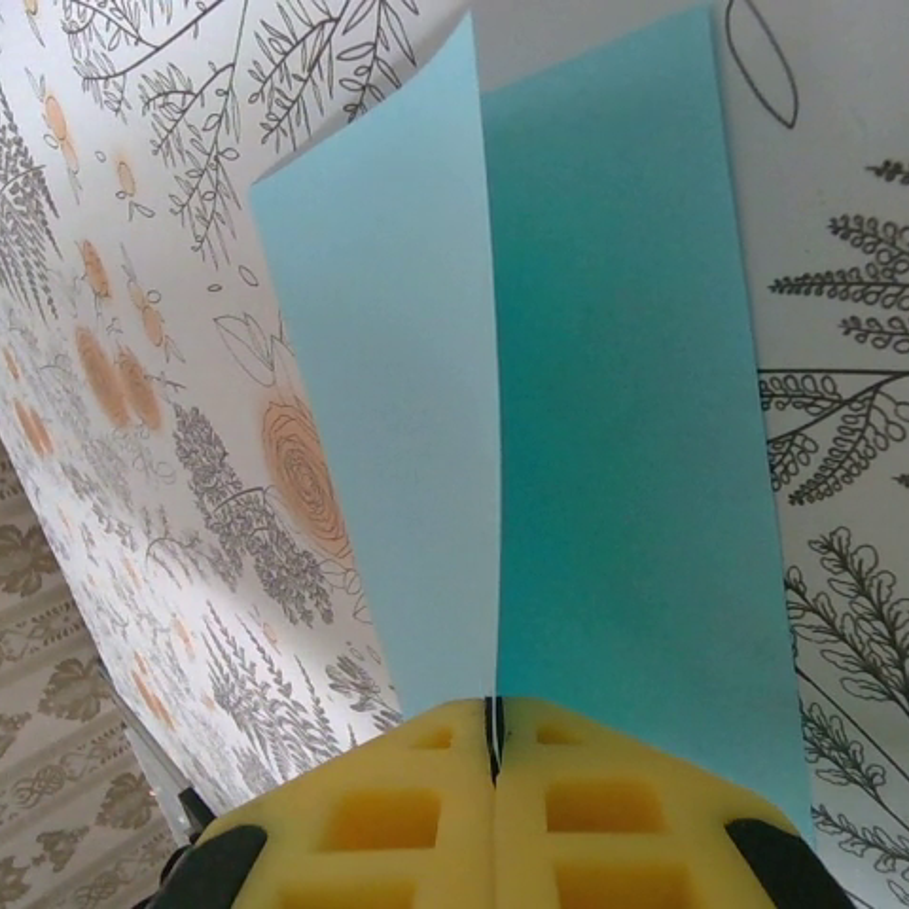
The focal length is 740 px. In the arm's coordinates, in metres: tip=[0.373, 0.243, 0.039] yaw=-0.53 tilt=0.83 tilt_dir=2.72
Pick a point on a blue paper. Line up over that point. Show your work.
Blue paper: at (641, 588)
Going straight down, the gripper lands at: (625, 632)
Offset right in the image ~ 0.002 m
Offset up in the image ~ 0.010 m
Image right, in the arm's axes = (cos(yaw), sin(yaw)) = (cos(-0.53), sin(-0.53)) = (0.863, -0.506)
Image up, in the arm's axes = (-sin(yaw), cos(yaw)) = (0.506, 0.863)
Move = offset right * image right + offset up * image up = 0.002 * (0.863, -0.506) + 0.010 * (0.506, 0.863) = (0.007, 0.008) m
New position = tip + move = (0.373, 0.243) + (0.007, 0.008) = (0.380, 0.251) m
Length of the move = sqrt(0.007**2 + 0.008**2) = 0.011 m
Lined up to begin with (within 0.02 m)? 0.011 < 0.02, so yes
